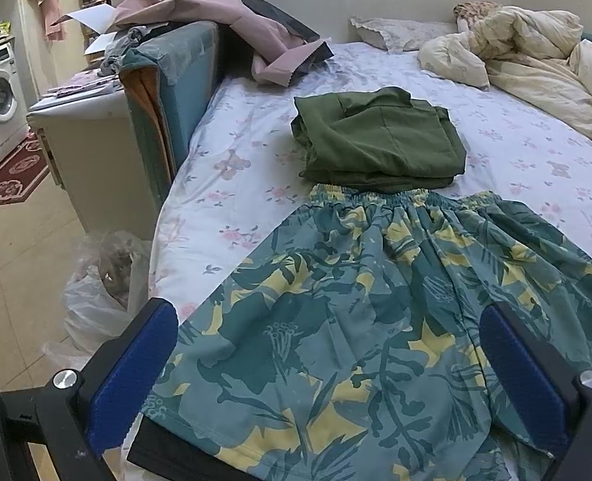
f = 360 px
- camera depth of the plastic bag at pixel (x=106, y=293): 783 millimeters
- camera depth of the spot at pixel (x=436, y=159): 517 millimeters
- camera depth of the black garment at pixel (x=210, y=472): 225 millimeters
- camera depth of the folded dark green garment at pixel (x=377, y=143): 521 millimeters
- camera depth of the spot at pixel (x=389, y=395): 278 millimeters
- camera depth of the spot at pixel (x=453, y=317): 324 millimeters
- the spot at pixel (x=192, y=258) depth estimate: 425 millimeters
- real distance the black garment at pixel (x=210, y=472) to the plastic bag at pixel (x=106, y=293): 687 millimeters
